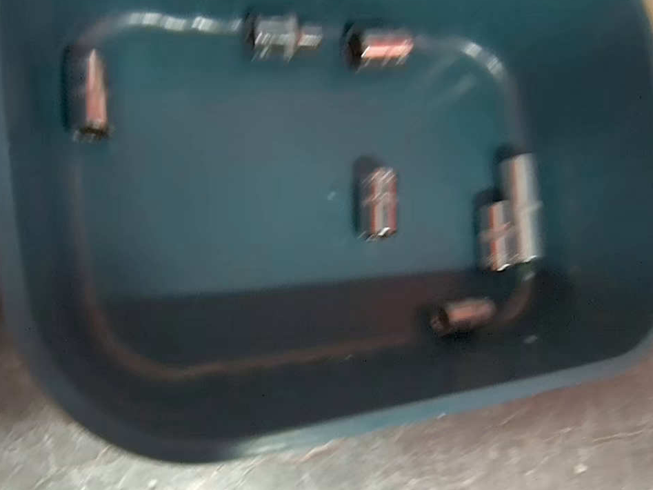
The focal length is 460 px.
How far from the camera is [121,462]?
0.161m

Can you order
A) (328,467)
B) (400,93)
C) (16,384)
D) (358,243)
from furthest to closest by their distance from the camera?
(400,93), (358,243), (328,467), (16,384)

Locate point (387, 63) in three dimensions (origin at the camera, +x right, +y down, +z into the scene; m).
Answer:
(0.026, -0.076, 0.228)

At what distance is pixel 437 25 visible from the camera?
24.0cm

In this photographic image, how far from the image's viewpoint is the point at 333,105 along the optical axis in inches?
8.72

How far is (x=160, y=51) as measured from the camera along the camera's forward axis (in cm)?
18.9

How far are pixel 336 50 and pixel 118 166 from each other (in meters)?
0.111

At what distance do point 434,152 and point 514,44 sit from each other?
6.5cm

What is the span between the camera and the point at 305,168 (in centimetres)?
21.1

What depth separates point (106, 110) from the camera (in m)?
0.167

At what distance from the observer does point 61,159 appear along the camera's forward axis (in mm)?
161

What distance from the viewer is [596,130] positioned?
0.804ft

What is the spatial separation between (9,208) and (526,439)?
25.1 centimetres

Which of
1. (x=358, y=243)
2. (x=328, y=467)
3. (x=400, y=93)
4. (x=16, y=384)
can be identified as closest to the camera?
(x=16, y=384)

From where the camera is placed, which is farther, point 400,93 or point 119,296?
point 400,93

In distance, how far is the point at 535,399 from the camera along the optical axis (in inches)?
9.95

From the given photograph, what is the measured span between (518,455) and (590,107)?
16.3cm

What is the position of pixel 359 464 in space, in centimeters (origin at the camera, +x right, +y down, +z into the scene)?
(1.4, 9.3, 20.3)

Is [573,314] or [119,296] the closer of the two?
[119,296]

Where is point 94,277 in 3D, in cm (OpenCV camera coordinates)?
(-8.7, 1.1, 16.4)

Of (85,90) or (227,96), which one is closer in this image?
(85,90)

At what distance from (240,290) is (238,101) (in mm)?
75

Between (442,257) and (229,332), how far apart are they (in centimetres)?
11.2
